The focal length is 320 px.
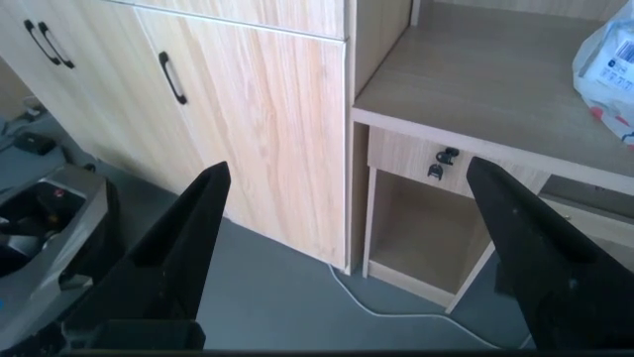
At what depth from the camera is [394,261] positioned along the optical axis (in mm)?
982

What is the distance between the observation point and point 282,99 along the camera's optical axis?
60.6 centimetres

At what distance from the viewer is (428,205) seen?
1075 millimetres

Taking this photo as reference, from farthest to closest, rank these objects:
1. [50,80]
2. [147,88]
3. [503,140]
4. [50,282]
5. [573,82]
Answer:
[50,80] > [50,282] > [147,88] > [573,82] > [503,140]

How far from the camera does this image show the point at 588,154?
0.46m

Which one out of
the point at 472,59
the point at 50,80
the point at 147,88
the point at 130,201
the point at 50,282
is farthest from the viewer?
the point at 130,201

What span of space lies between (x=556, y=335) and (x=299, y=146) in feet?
2.03

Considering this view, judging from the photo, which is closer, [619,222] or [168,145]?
[619,222]

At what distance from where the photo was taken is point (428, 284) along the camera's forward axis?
93.5 cm

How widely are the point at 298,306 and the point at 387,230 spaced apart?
1.214 ft

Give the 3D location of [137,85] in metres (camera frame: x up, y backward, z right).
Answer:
(0.250, -0.791, -0.442)

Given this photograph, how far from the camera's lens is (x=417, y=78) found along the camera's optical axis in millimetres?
589

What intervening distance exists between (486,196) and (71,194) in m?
1.25

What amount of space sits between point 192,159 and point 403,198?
0.68m

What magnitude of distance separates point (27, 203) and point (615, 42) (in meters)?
1.52

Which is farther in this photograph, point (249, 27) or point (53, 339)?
point (53, 339)

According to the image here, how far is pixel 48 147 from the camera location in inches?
55.84

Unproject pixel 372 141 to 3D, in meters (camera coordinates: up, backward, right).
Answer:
(0.085, -0.596, 0.100)

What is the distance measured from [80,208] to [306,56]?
92.8cm

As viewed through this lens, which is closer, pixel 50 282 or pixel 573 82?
pixel 573 82

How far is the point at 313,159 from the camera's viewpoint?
0.69 meters

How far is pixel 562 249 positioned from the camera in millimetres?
88

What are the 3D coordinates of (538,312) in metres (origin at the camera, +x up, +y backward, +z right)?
(-0.034, -0.090, 0.060)
